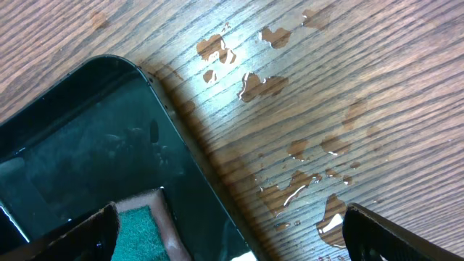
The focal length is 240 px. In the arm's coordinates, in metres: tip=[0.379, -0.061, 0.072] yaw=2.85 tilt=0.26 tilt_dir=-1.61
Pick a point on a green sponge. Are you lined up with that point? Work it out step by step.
Green sponge: pixel (139, 243)
Going straight down, the gripper lands at: (237, 158)
Error right in the image ≈ -0.065 m
Error up in the image ≈ -0.053 m
Image right, in the arm's axes = (cos(yaw), sin(yaw)) = (cos(2.85), sin(2.85)) = (-0.958, 0.287)
Image up, in the arm's axes = (-sin(yaw), cos(yaw)) = (-0.287, -0.958)
Move = error right × image right + error up × image up = -0.065 × (-0.958, 0.287) + (-0.053) × (-0.287, -0.958) = (0.077, 0.032) m
New position = tip + move = (0.379, -0.061) + (0.077, 0.032) = (0.456, -0.029) m
Distance to move = √(0.077² + 0.032²) = 0.083 m
Lined up (within 0.02 m)? 0.083 ≥ 0.02, so no
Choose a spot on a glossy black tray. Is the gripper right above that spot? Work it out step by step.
Glossy black tray: pixel (97, 147)
Going straight down, the gripper lands at: (237, 158)
Error right in the image ≈ -0.107 m
Error up in the image ≈ 0.005 m
Image right, in the arm's axes = (cos(yaw), sin(yaw)) = (cos(2.85), sin(2.85)) = (-0.958, 0.287)
Image up, in the arm's axes = (-sin(yaw), cos(yaw)) = (-0.287, -0.958)
Move = error right × image right + error up × image up = -0.107 × (-0.958, 0.287) + 0.005 × (-0.287, -0.958) = (0.101, -0.035) m
New position = tip + move = (0.379, -0.061) + (0.101, -0.035) = (0.480, -0.096) m
Distance to move = √(0.101² + (-0.035)²) = 0.107 m
Lined up (within 0.02 m)? 0.107 ≥ 0.02, so no
